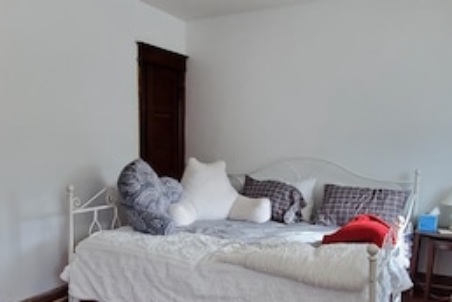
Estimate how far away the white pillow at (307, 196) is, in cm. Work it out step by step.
Endpoints: (312, 177), (306, 221)
Actual span ≈ 39.1 cm
Span in the image = √((312 − 306)² + (221 − 177)²) = 44 px
Focal length ≈ 440 px
Distance from the camera = focal length × actual span ÷ span in the image = 440 × 39.1 ÷ 44 = 391.0 cm
